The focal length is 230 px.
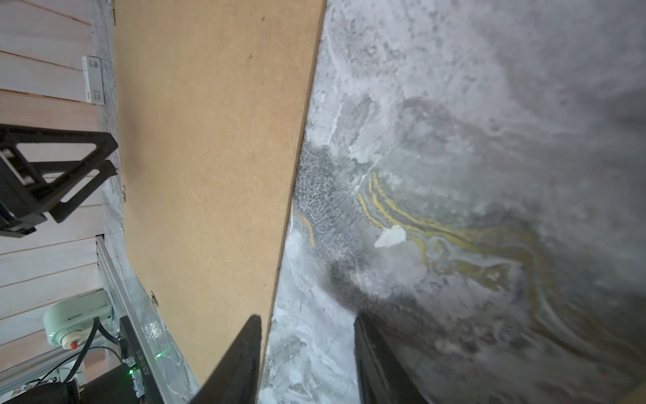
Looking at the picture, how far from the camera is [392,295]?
8.6cm

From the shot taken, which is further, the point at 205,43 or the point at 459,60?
the point at 205,43

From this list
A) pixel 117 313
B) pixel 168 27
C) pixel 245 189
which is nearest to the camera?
pixel 245 189

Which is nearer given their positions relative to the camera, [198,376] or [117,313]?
[198,376]

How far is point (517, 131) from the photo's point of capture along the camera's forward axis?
0.059 meters

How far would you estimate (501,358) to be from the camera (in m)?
0.067

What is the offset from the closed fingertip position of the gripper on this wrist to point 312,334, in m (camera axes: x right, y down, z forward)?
(0.003, 0.015, 0.022)

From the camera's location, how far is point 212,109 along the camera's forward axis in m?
0.148

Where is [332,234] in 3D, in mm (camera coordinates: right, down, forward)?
(11, 15, 100)

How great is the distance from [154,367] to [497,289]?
0.428 m

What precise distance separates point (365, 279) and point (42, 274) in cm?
70.6

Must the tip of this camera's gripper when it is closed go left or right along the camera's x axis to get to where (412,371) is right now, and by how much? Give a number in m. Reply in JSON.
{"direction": "right", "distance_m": 0.041}

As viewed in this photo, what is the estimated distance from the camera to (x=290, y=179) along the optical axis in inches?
4.40

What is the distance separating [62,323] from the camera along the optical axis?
398 mm

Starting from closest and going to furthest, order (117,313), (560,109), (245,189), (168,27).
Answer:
(560,109) → (245,189) → (168,27) → (117,313)

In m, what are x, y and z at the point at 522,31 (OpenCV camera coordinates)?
(0.054, -0.039, 0.057)

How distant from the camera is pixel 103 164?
0.269 meters

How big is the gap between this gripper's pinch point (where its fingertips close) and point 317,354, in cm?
3.3

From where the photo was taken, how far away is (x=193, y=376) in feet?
0.754

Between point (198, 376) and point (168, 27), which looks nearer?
point (168, 27)

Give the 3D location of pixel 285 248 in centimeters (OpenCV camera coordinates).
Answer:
(-1.2, 2.5, 12.1)

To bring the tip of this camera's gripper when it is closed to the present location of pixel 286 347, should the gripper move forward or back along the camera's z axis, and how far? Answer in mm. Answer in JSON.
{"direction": "forward", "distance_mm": 36}

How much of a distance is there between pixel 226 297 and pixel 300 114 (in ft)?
0.439

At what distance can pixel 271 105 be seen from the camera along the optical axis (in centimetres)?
11.4

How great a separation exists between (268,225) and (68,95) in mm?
504

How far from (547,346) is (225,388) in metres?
0.087

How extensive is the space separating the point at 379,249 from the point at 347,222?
16 mm
